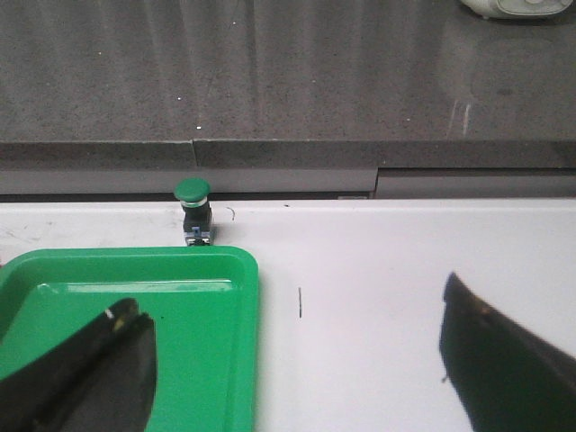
In the real world, how wide is the green button at (191, 189)? Tell me briefly.
=> Around 3.6 centimetres, I'd say.
What's the distance to the green button at (191, 189) from the camera position? Tell me briefly.
=> Looks like 48.0 centimetres.
